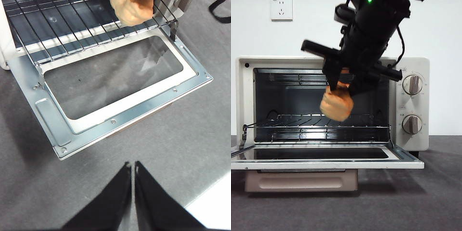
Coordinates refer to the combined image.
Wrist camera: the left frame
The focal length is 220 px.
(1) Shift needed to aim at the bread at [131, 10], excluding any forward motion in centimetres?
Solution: 0.3 cm left; 10.3 cm up
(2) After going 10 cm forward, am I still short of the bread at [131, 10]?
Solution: yes
